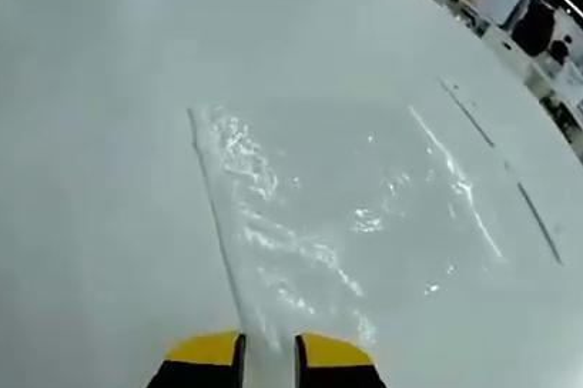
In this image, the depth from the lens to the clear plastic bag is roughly 17 centimetres.
